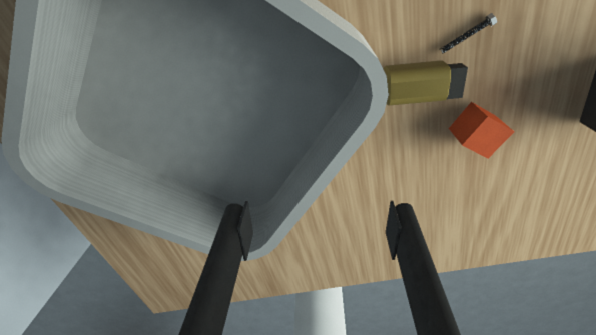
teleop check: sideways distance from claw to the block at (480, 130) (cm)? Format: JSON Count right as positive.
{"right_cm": 9.9}
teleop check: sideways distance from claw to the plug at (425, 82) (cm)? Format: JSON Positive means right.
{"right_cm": 6.1}
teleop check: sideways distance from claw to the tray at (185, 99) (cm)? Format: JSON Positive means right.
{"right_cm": -8.4}
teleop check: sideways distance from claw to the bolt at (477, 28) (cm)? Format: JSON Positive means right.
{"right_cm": 9.0}
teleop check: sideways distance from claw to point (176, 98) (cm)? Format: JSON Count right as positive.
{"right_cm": -9.0}
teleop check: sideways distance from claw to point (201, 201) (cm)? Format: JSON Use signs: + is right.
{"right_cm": -8.7}
